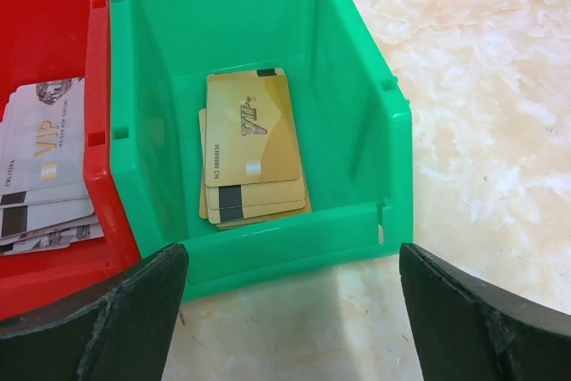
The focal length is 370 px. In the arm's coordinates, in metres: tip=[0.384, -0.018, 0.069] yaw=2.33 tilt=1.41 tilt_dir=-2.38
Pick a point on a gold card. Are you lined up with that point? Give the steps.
Gold card: at (251, 141)
Where the gripper would land if lowered straight down: (294, 276)
Offset right in the picture: about -0.026 m
Offset up in the picture: about 0.088 m
Picture right, in the arm's axes = (cos(yaw), sin(yaw)) = (cos(2.33), sin(2.33)) = (-0.688, 0.725)
Picture up, in the arm's axes = (-sin(yaw), cos(yaw)) = (-0.725, -0.688)
Move = offset right * picture right + offset up * picture up = -0.026 * (-0.688, 0.725) + 0.088 * (-0.725, -0.688) = (-0.046, -0.079) m
New position = tip + move = (0.384, -0.018) + (-0.046, -0.079) = (0.338, -0.097) m
Length of the move = sqrt((-0.046)^2 + (-0.079)^2) = 0.091 m
Lined up (within 0.02 m)? 0.091 >= 0.02, so no
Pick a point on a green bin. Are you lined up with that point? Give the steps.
Green bin: at (180, 40)
Where the gripper would land if lowered straight down: (294, 276)
Offset right in the picture: about -0.073 m
Offset up in the picture: about 0.158 m
Picture right, in the arm's axes = (cos(yaw), sin(yaw)) = (cos(2.33), sin(2.33)) = (-0.688, 0.725)
Picture up, in the arm's axes = (-sin(yaw), cos(yaw)) = (-0.725, -0.688)
Move = offset right * picture right + offset up * picture up = -0.073 * (-0.688, 0.725) + 0.158 * (-0.725, -0.688) = (-0.064, -0.162) m
New position = tip + move = (0.384, -0.018) + (-0.064, -0.162) = (0.320, -0.180) m
Length of the move = sqrt((-0.064)^2 + (-0.162)^2) = 0.174 m
Lined up (within 0.02 m)? 0.174 >= 0.02, so no
